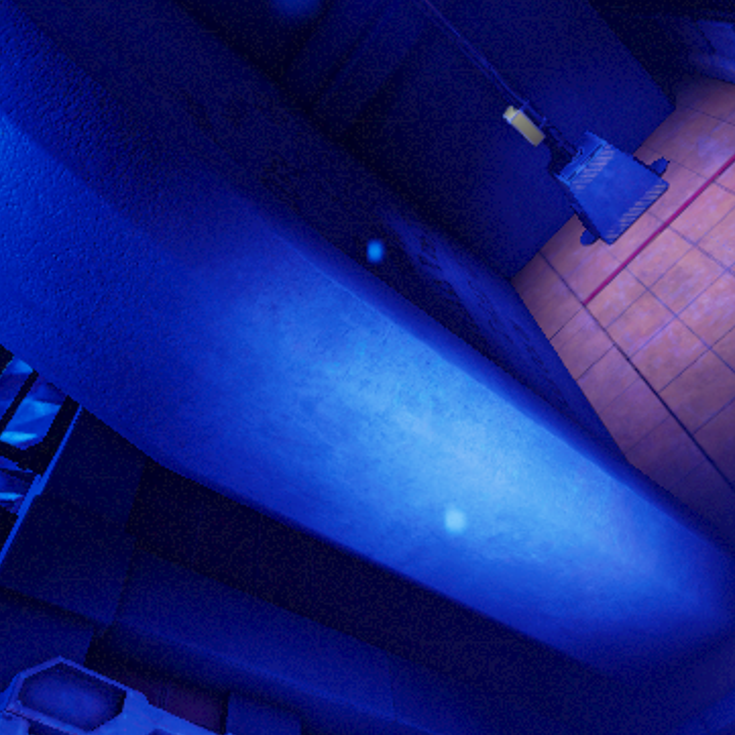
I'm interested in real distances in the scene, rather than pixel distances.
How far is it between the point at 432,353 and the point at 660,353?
4.30 meters

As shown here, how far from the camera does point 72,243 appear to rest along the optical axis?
3.17 metres

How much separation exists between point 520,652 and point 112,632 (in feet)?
13.8

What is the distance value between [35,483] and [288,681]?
1969mm

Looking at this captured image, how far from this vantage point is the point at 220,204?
325 centimetres

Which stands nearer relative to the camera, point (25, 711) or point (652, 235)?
point (25, 711)

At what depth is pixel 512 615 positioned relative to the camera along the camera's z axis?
4.45 meters

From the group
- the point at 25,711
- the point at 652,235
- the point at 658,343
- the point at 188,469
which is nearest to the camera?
the point at 25,711

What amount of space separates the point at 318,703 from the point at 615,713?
110 inches

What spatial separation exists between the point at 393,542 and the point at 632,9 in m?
9.07

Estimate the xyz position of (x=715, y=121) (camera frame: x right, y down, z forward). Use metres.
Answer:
(4.54, -3.20, 8.17)

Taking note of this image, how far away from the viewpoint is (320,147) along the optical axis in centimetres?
760

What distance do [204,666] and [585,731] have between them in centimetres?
352

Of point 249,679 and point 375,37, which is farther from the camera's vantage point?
point 375,37

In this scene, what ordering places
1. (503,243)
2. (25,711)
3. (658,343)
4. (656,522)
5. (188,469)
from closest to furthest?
1. (25,711)
2. (188,469)
3. (656,522)
4. (658,343)
5. (503,243)

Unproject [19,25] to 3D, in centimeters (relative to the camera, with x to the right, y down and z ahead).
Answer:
(-162, -161, 318)

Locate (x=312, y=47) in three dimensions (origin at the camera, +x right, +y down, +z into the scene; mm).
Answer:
(-688, -4191, 8608)

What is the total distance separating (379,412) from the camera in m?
3.45

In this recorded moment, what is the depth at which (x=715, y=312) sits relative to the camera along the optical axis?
258 inches

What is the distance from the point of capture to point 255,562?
4.83 meters

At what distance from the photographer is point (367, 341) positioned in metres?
3.44

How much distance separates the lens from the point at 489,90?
344 inches

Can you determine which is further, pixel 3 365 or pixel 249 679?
pixel 3 365
